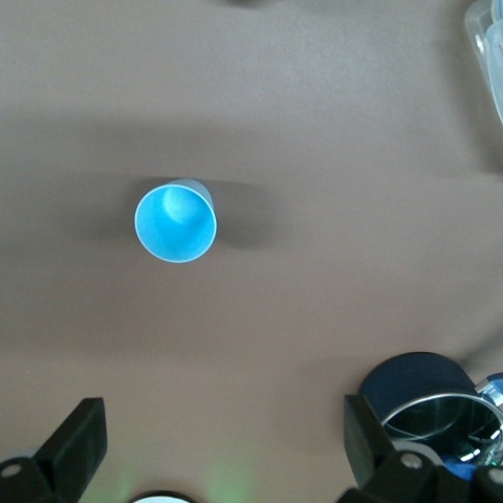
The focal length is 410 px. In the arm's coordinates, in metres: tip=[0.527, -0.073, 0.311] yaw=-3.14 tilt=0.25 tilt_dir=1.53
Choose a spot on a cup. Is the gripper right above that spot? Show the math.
Cup: pixel (174, 217)
Spot straight below the gripper: (243, 206)
Gap right in the image ≈ -0.076 m
Gap up in the image ≈ -0.008 m
Image right, in the arm's axes = (cos(yaw), sin(yaw)) = (cos(-3.14), sin(-3.14)) = (-1.000, -0.002)
Image up, in the arm's axes = (-sin(yaw), cos(yaw)) = (0.002, -1.000)
Move = gap right × image right + gap up × image up = -0.076 × (-1.000, -0.002) + (-0.008) × (0.002, -1.000) = (0.076, 0.008) m
New position = tip + move = (0.527, -0.073) + (0.076, 0.008) = (0.603, -0.065) m
Length of the move = √(0.076² + 0.008²) = 0.076 m
Lined up (within 0.02 m)? 0.076 ≥ 0.02, so no
